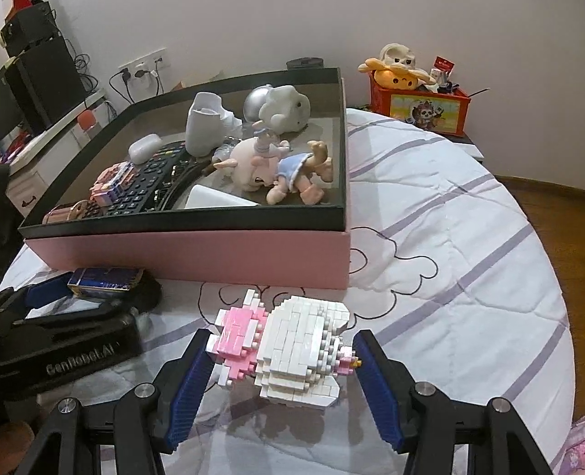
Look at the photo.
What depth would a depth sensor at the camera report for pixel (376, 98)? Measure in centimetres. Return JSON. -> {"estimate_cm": 86.4}
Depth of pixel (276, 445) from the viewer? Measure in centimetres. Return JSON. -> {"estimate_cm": 10.1}
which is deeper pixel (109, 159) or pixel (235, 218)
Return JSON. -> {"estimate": "pixel (109, 159)"}
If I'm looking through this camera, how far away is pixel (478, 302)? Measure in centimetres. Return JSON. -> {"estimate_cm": 13.2}
